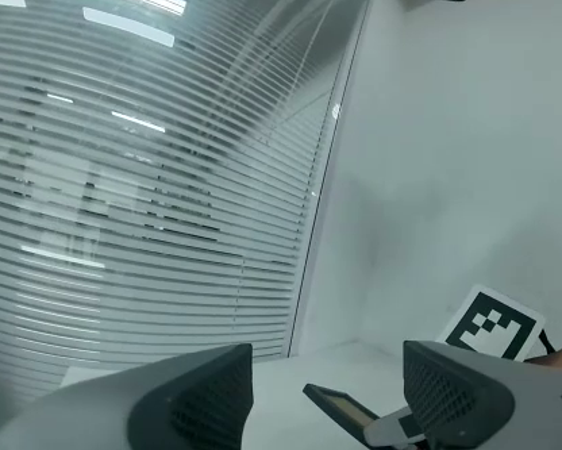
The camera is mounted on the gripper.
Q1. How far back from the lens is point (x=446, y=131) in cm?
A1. 52.1 centimetres.

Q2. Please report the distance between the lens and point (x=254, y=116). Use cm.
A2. 47.2 centimetres.

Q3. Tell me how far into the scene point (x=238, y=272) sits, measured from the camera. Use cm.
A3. 46.3 centimetres.

